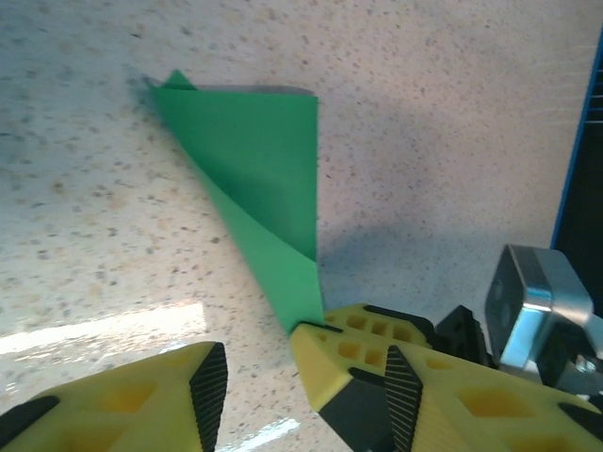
1. Is point [179, 122] or is point [394, 307] the farther one from the camera?
A: point [394, 307]
B: point [179, 122]
A
2. Find the depth of point [73, 88].
A: 7.4 in
B: 5.0 in
C: 3.4 in
B
3. As seen in the photo, which lies farther from the camera: point [590, 323] or point [190, 306]?
A: point [190, 306]
B: point [590, 323]
A
4. how far between point [179, 122] and point [190, 306]
A: 3.3 in
B: 1.5 in
C: 2.3 in
A
5. Point [394, 307] and point [590, 323]: distance?
A: 6.7 in
B: 11.9 in
A
6. Which sits closer to the camera, point [216, 330] or point [208, 47], in this frame?
A: point [208, 47]
B: point [216, 330]
A
